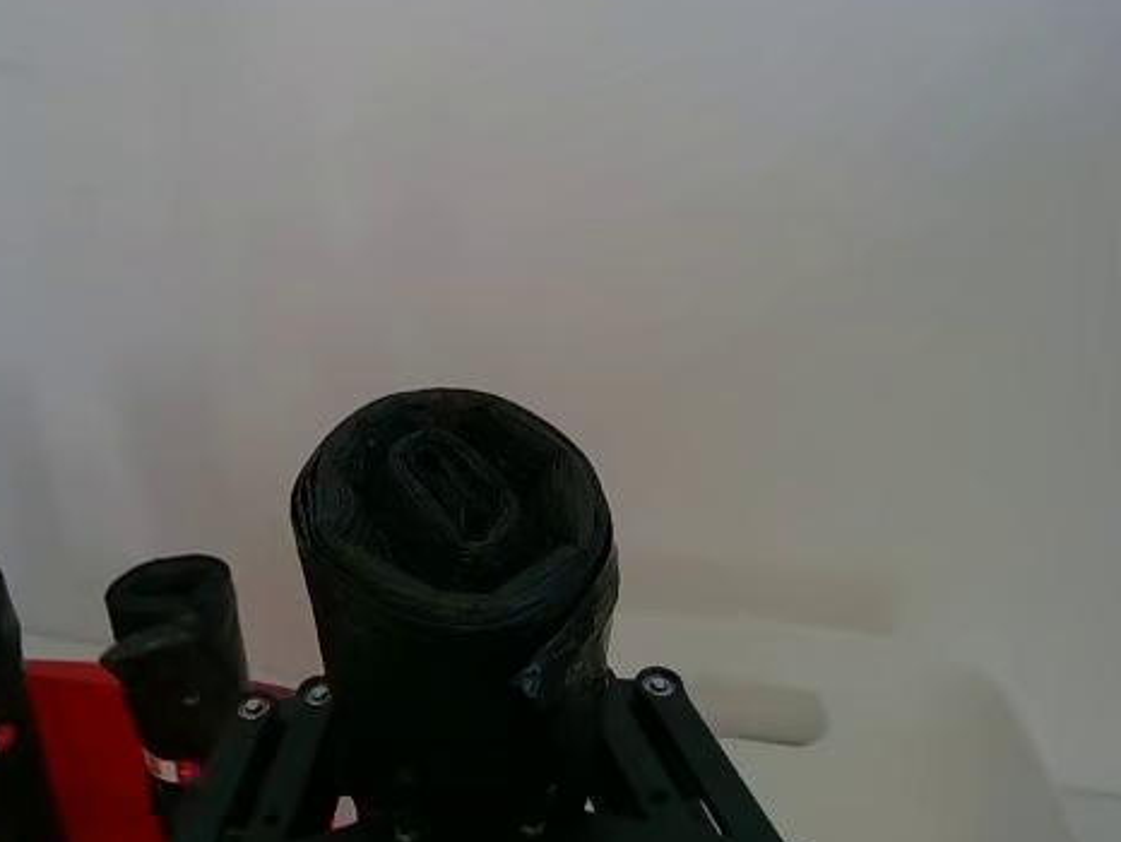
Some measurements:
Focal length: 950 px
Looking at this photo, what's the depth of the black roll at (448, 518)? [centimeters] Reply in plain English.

Looking through the camera, the black roll at (448, 518) is about 11.4 cm away.

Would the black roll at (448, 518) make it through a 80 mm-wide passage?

yes

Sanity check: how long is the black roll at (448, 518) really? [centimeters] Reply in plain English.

The longest measurement of the black roll at (448, 518) is around 5.4 cm.

